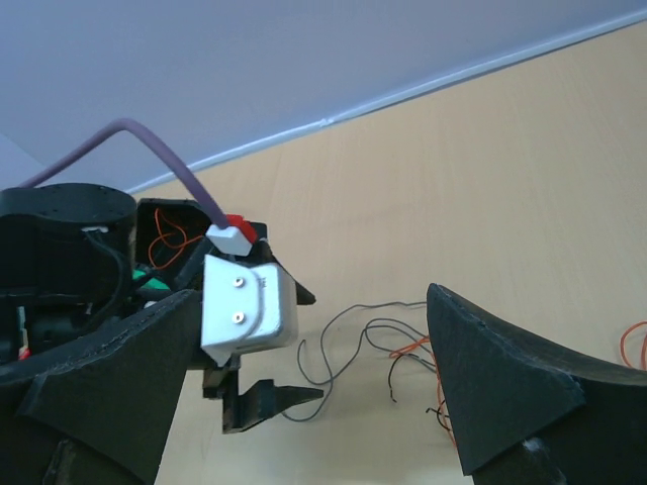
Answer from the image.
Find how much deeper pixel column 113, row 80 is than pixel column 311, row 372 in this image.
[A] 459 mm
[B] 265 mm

B

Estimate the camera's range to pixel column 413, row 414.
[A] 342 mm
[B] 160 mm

A

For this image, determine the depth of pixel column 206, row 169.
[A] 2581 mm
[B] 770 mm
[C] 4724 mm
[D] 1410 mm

B

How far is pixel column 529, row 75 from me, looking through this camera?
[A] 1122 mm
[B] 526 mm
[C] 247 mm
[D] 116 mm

B

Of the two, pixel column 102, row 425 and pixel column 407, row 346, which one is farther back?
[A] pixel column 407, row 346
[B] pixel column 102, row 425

A

